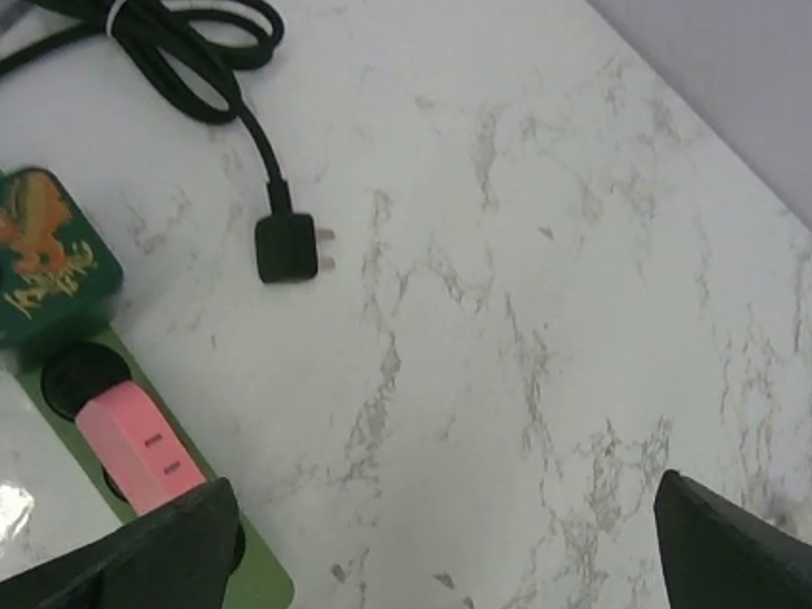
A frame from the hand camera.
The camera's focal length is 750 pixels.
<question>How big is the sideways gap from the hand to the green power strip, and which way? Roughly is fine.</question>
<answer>Maybe 0.09 m to the left.</answer>
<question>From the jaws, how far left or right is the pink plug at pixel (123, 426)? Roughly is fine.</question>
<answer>0.12 m to the left or so.</answer>
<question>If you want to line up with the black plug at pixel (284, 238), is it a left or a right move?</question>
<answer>For the black plug at pixel (284, 238), it's left.</answer>
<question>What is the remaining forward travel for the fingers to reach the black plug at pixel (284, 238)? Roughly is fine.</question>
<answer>Roughly 0.23 m.</answer>
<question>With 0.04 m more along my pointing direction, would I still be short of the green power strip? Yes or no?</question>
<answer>yes</answer>
